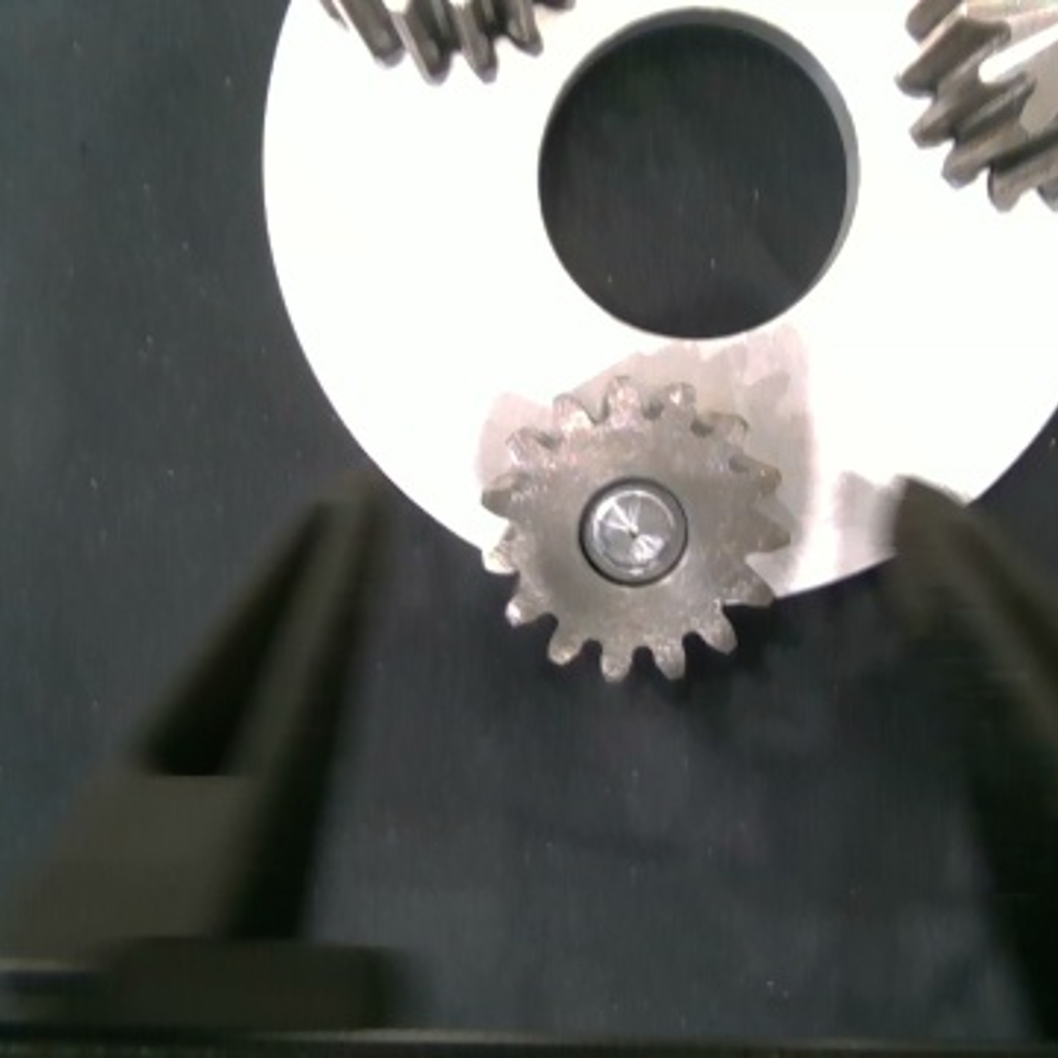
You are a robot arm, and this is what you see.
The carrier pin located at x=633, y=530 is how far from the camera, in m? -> 0.126
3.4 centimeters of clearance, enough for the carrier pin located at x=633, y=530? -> yes
